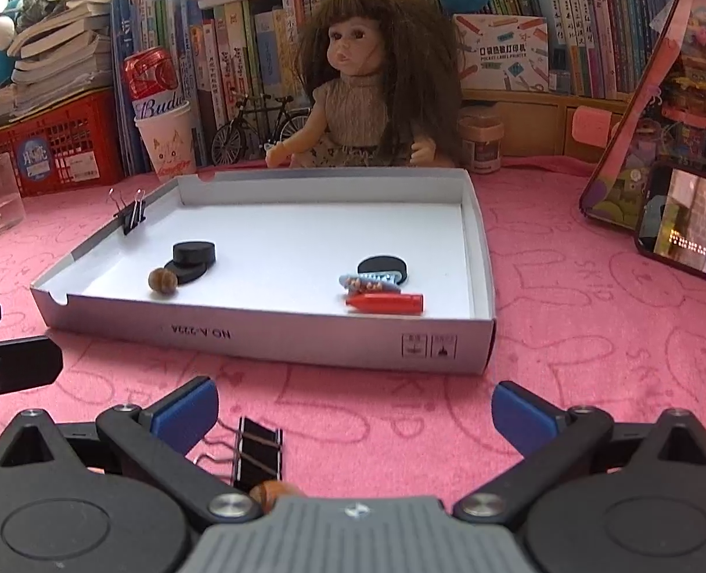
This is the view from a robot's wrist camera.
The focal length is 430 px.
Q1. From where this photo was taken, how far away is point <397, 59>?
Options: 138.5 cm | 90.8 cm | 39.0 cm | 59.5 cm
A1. 39.0 cm

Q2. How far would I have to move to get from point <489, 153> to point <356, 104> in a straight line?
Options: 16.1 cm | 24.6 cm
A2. 16.1 cm

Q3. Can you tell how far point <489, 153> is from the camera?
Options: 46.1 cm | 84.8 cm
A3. 46.1 cm

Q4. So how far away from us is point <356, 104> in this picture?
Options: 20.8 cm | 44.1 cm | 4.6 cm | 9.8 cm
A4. 44.1 cm

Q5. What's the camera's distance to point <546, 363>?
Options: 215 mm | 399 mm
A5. 215 mm

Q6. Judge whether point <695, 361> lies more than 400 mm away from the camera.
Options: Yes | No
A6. No

